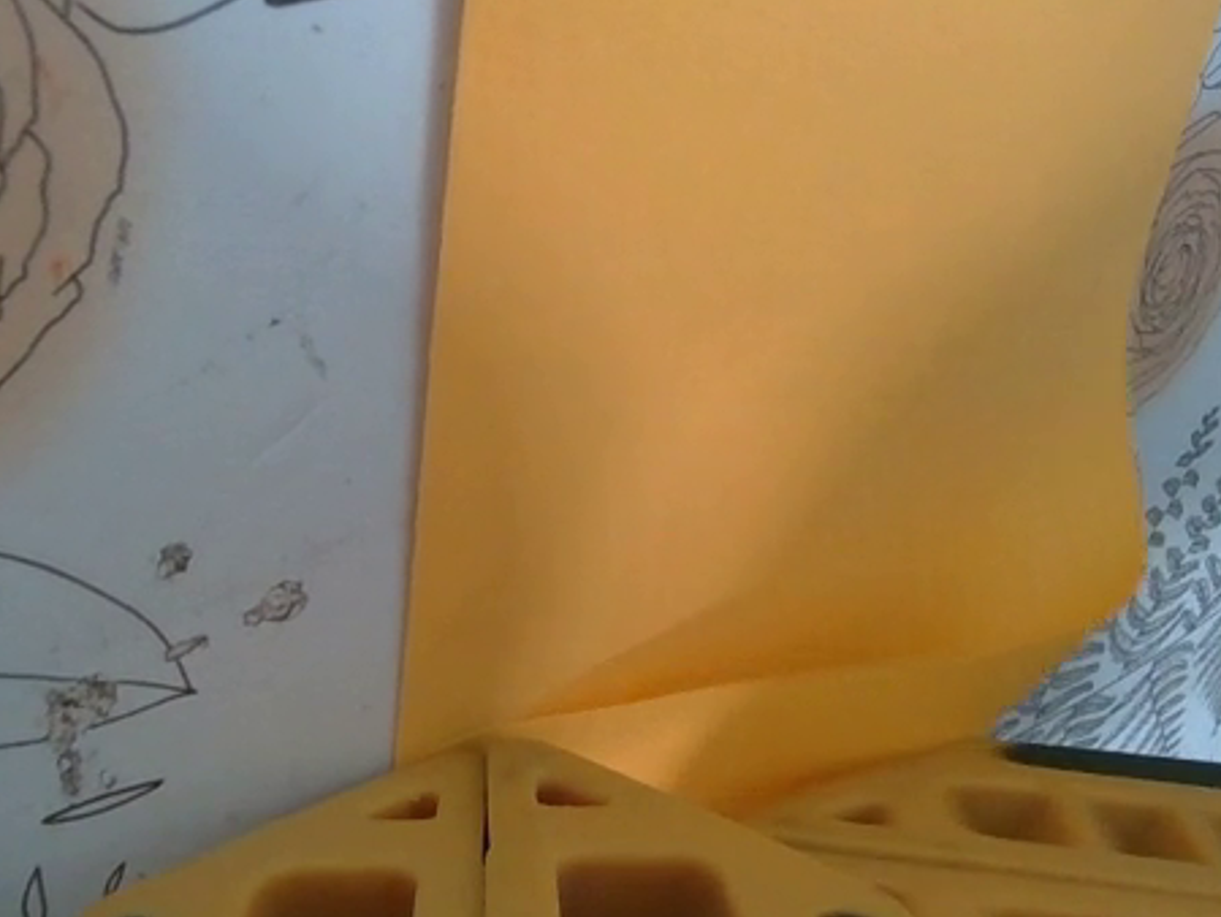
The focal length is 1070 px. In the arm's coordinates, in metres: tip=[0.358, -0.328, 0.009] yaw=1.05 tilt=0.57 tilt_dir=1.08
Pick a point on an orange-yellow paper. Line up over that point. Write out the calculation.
Orange-yellow paper: at (839, 28)
Where the gripper would land: (476, 790)
Gap right in the image ≈ 0.034 m
Gap up in the image ≈ 0.062 m
Image right, in the arm's axes = (cos(yaw), sin(yaw)) = (cos(1.05), sin(1.05)) = (0.498, 0.867)
Image up, in the arm's axes = (-sin(yaw), cos(yaw)) = (-0.867, 0.498)
Move = gap right × image right + gap up × image up = 0.034 × (0.498, 0.867) + 0.062 × (-0.867, 0.498) = (-0.037, 0.060) m
New position = tip + move = (0.358, -0.328) + (-0.037, 0.060) = (0.321, -0.268) m
Length of the move = √((-0.037)² + 0.060²) = 0.070 m
Lined up to begin with (within 0.02 m)? 0.070 ≥ 0.02, so no
